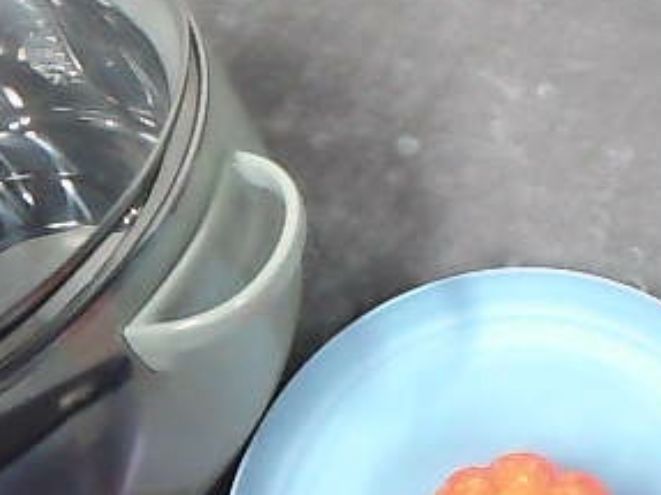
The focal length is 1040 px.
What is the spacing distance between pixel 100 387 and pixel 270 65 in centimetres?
43.6

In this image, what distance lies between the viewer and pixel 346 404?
1.331 feet

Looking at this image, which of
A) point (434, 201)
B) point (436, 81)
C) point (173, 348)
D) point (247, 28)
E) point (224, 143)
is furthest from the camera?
point (247, 28)

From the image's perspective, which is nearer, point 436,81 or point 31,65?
point 31,65

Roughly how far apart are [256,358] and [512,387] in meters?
0.102

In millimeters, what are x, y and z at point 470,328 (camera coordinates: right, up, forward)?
(55, -32, 411)

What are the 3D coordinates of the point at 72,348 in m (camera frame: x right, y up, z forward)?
(-0.070, -0.028, 0.306)

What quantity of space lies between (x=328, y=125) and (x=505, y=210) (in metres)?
0.105

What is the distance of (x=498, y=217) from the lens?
0.454m

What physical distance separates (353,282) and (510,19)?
0.562 ft

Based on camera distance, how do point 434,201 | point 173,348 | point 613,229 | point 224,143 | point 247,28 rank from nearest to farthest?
point 173,348
point 224,143
point 613,229
point 434,201
point 247,28

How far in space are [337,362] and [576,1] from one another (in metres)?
0.241

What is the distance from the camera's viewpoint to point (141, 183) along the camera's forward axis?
31.5 centimetres

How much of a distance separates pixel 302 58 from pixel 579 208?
0.575 feet

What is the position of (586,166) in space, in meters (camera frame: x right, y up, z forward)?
(0.115, 0.036, 0.458)

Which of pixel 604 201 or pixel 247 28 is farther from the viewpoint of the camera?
pixel 247 28

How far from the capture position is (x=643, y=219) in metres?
0.434

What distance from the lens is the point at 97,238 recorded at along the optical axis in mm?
309

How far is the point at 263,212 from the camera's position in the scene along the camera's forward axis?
1.137 feet

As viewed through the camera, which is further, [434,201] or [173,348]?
[434,201]

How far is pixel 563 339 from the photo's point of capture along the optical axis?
0.401m

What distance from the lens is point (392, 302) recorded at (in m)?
0.409

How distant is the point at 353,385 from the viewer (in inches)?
16.03
